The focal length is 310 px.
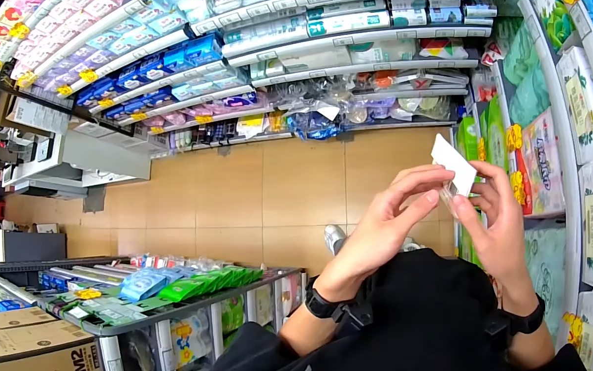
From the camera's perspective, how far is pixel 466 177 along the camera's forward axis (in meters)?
0.30

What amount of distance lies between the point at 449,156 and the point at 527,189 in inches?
19.54

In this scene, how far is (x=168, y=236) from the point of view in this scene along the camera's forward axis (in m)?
1.98

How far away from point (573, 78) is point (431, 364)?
0.54 metres

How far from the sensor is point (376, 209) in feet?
1.07

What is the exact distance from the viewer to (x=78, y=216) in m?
2.40

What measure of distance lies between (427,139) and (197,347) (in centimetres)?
145.9

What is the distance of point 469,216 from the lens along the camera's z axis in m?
0.29

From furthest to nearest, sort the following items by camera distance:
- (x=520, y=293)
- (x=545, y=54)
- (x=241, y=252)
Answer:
(x=241, y=252)
(x=545, y=54)
(x=520, y=293)

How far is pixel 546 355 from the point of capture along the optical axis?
10.52 inches

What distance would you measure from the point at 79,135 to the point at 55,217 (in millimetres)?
1487

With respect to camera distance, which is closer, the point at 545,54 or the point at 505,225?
the point at 505,225

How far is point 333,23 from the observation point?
2.681 feet

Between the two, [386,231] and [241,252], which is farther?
[241,252]

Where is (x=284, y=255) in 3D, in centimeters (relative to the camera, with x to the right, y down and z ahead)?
(-7.2, 39.5, 170.1)

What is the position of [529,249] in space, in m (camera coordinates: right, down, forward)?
(0.589, 0.152, 0.596)

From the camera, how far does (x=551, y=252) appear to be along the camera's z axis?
1.587ft

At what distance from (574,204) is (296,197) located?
1419mm

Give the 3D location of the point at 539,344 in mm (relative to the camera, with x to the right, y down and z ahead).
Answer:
(334, 214, 277)

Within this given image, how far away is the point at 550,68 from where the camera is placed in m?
0.42

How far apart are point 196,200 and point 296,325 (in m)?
1.66

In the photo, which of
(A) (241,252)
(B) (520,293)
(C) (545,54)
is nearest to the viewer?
(B) (520,293)

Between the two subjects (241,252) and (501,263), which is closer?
(501,263)
